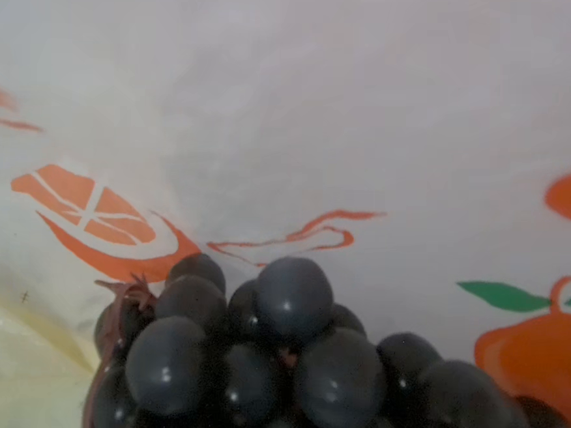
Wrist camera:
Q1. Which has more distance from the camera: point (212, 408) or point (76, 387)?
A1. point (76, 387)

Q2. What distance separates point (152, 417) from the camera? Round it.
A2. 9 cm

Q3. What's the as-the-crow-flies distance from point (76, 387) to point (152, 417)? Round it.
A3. 7 cm

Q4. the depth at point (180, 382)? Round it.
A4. 9 cm

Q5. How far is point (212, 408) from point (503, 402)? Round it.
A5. 6 cm

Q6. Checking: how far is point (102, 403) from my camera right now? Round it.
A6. 10 cm

